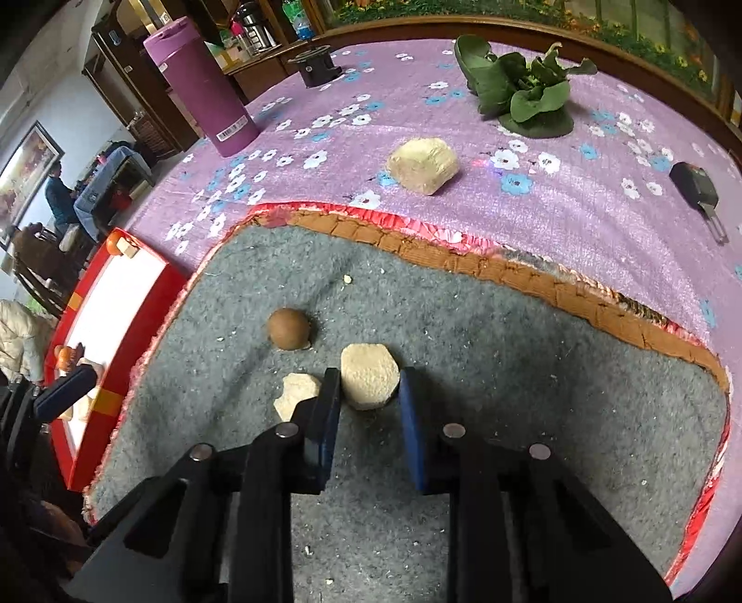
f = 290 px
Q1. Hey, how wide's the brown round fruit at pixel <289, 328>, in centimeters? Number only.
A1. 2.4

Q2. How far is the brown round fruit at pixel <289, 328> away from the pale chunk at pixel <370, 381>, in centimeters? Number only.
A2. 4.7

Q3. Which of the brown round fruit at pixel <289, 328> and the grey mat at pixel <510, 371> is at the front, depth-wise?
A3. grey mat

